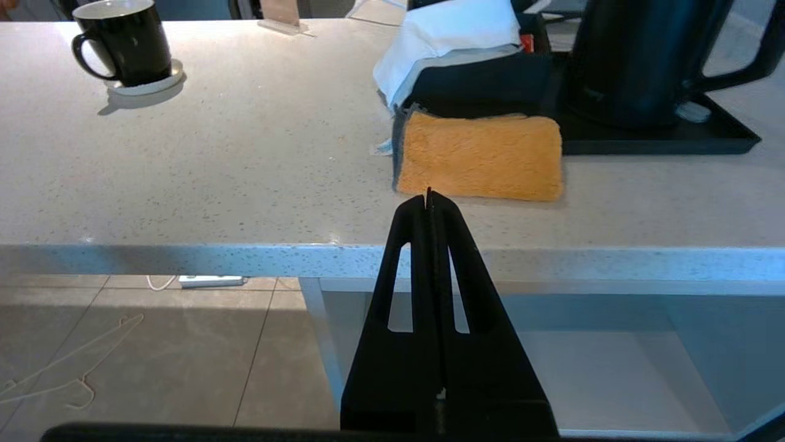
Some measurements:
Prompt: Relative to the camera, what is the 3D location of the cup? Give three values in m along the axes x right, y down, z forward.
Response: (-0.315, -0.228, 0.449)

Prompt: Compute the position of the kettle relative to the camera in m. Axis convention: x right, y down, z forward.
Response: (0.231, -0.169, 0.356)

